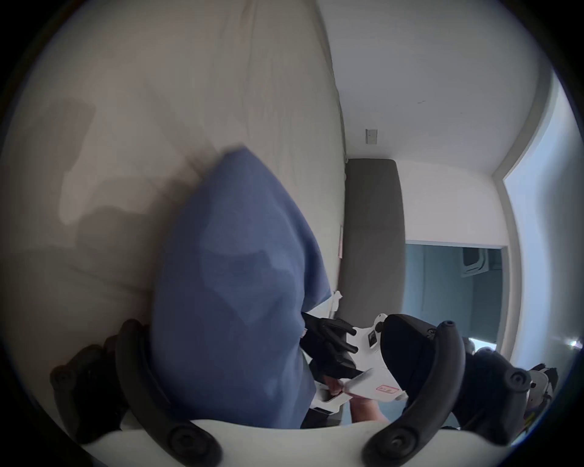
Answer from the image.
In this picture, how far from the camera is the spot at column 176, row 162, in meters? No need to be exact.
Roughly 0.09 meters.
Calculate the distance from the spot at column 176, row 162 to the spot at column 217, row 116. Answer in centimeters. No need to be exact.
Roughly 6 centimeters.
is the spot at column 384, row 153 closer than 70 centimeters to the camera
No.
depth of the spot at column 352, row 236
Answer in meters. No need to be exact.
Roughly 1.25 meters.
